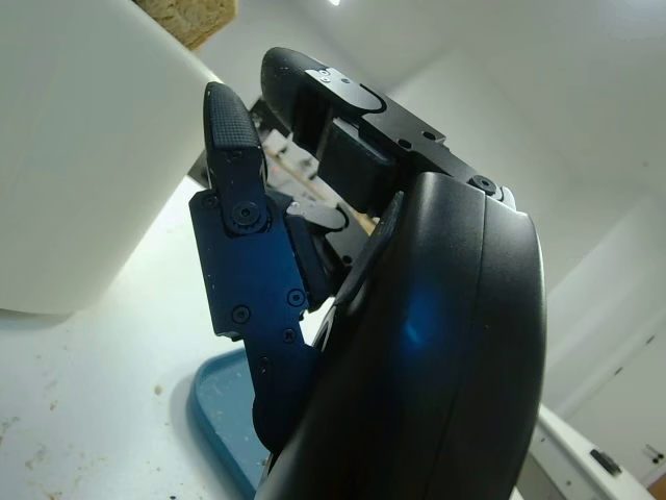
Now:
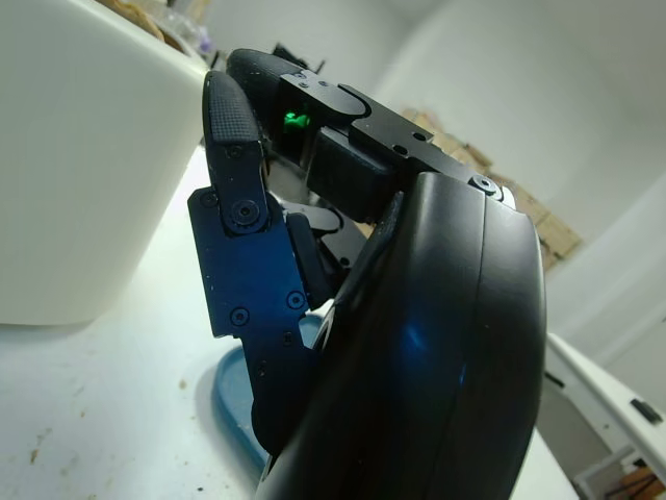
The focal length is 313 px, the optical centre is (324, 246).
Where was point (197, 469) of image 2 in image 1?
[169, 476]
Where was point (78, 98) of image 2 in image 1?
[111, 85]
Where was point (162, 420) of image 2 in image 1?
[136, 423]
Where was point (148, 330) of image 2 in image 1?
[125, 333]
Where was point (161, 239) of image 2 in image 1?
[143, 250]
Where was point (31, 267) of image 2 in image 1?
[25, 245]
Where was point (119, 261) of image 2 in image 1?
[111, 253]
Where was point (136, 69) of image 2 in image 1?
[168, 68]
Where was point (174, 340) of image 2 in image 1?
[151, 345]
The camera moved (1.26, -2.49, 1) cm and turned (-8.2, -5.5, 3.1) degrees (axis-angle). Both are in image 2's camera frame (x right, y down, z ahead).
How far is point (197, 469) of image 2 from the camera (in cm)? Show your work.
Same point in image 1: (169, 476)
Lens distortion: small
Corrected for the turn = (169, 476) rotated by (8.2, 5.5, -3.1) degrees = (226, 412)
Shift in y = 412 - 469 = -57 px
Pixels from centre = 412 - 246 = 166 px
Depth = (focal length * move down - pixels from centre * move ahead) / shift = (313 * (-2.49) - 166 * 1) / (-57) = (-779.37 - 166) / (-57) = -945.37 / (-57) = 16.6 cm
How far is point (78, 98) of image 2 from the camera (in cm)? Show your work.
Same point in image 1: (111, 85)
Lens distortion: small
Corrected for the turn = (111, 85) rotated by (8.2, 5.5, -3.1) degrees = (127, 48)
Shift in y = 48 - 98 = -50 px
Pixels from centre = 48 - 246 = -198 px
Depth = (focal length * move down - pixels from centre * move ahead) / shift = (313 * (-2.49) - (-198) * 1) / (-50) = (-779.37 - (-198)) / (-50) = -581.37 / (-50) = 11.6 cm
